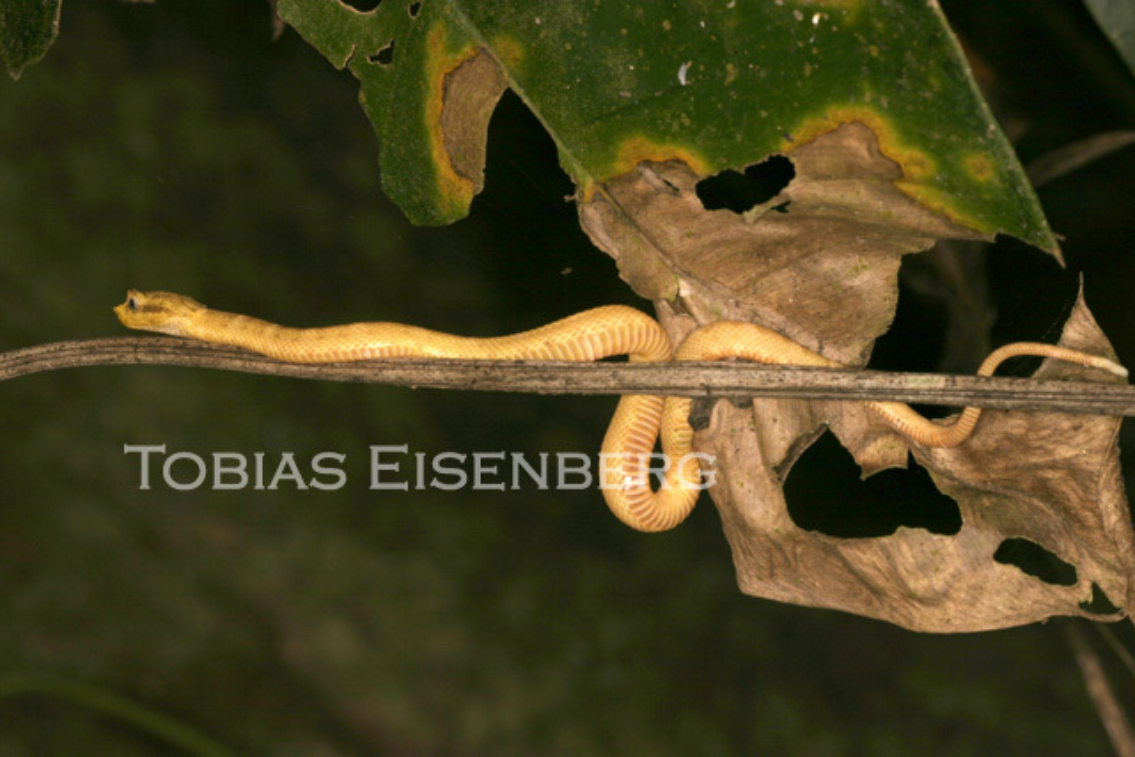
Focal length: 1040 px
**Question:** Tell me how far into the scene the curled dry leaf at <841, 321> sits, measured from the camera. (in m) A rough figure will do. Digits only.
**Answer:** 0.24

